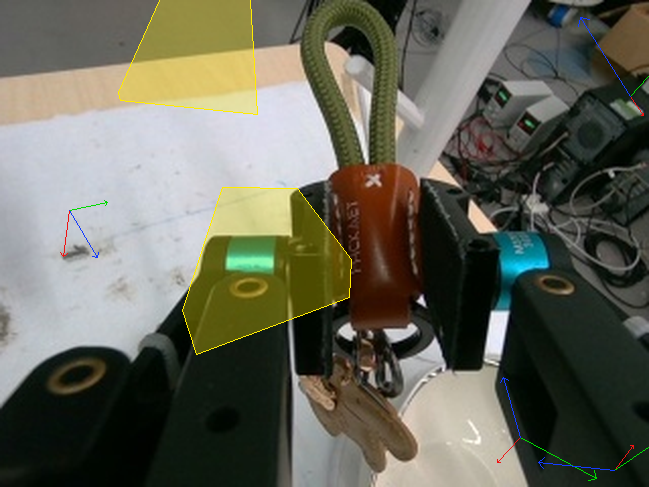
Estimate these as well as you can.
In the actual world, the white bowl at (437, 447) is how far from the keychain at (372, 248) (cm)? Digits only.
19.3

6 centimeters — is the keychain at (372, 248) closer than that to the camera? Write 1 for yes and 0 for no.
0

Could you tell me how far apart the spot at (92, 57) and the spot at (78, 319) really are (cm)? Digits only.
136.3

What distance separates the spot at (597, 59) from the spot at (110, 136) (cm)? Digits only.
251.6

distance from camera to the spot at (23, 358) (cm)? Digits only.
27.0

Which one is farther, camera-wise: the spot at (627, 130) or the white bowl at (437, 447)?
spot at (627, 130)

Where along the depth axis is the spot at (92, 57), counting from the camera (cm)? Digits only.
137.0

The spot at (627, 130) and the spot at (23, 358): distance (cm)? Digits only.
144.6

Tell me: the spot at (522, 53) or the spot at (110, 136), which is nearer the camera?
spot at (110, 136)

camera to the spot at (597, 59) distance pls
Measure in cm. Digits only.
216.6

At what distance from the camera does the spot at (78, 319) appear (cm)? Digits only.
29.0

